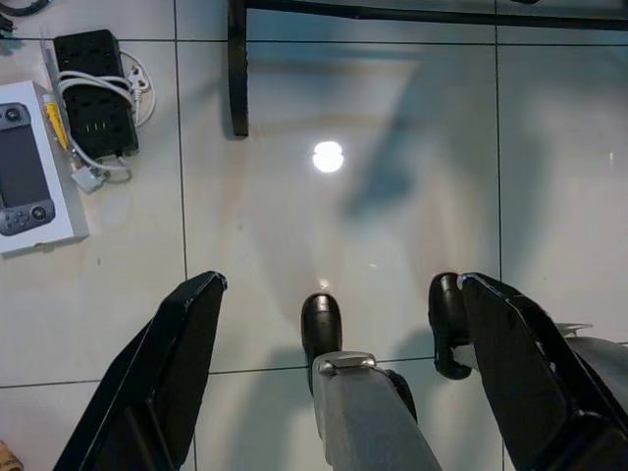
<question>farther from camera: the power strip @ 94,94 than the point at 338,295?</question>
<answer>no</answer>
